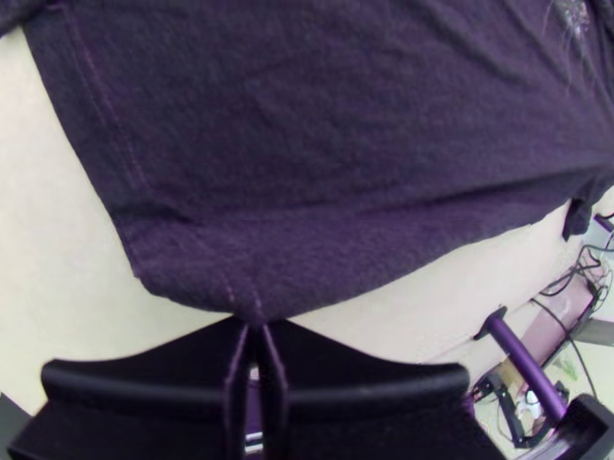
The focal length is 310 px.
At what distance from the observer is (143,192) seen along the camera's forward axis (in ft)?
0.433

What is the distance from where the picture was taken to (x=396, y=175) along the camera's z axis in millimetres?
178

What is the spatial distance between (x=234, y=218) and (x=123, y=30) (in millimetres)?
110

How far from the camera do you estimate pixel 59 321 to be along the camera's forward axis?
5.98 inches

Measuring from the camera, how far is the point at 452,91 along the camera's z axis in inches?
6.39

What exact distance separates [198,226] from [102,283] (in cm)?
7.2

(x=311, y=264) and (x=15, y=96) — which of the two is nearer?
(x=15, y=96)

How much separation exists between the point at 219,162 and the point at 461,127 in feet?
0.511

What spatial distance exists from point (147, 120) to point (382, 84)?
118 mm

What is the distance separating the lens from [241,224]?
0.526 feet

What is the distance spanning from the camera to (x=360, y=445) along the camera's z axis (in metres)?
0.035

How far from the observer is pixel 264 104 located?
0.132 meters

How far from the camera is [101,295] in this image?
15.4 centimetres

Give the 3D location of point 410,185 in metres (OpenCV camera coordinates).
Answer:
(0.066, -0.028, 0.185)

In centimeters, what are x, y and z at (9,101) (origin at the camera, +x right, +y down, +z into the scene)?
(-13.7, -6.5, 8.3)

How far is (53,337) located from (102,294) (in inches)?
2.76

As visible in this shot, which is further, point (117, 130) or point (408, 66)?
point (408, 66)

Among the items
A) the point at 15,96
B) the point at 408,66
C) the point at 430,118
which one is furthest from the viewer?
the point at 430,118

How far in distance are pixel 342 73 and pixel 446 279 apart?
20.5 centimetres

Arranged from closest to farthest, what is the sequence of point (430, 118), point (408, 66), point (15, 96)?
point (15, 96), point (408, 66), point (430, 118)

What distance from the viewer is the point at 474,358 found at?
1.442ft

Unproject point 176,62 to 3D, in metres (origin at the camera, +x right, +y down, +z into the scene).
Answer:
(-0.053, -0.074, 0.110)

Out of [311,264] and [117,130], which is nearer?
[117,130]
